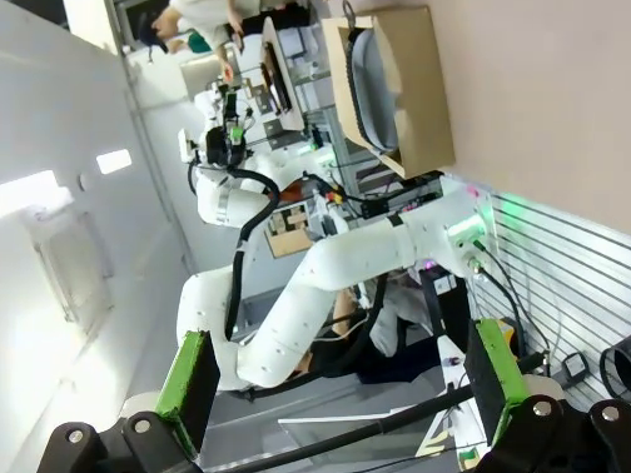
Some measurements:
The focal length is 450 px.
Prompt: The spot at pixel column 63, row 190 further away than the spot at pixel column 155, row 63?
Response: No.

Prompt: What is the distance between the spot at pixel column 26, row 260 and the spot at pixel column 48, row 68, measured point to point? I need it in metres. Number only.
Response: 1.62

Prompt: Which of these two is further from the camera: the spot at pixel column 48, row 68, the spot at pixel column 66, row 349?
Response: spot at pixel column 48, row 68

